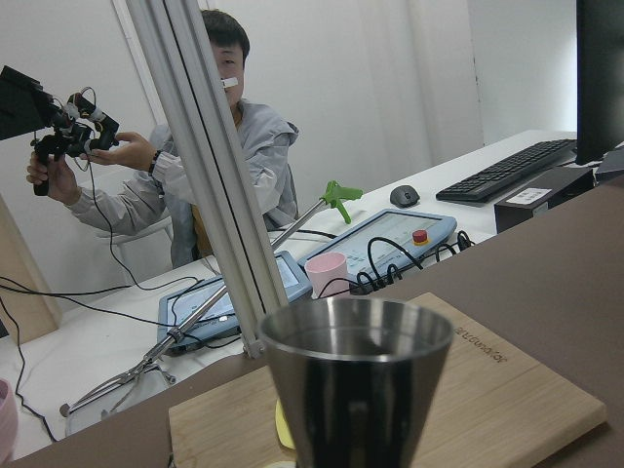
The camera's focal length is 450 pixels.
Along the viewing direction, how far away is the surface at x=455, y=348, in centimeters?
About 45.0 cm.
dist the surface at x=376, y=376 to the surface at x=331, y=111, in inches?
~100.0 in
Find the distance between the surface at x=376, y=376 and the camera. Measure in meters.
Looks like 0.139 m.
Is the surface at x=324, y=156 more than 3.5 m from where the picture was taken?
No.
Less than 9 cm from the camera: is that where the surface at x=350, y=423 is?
No.
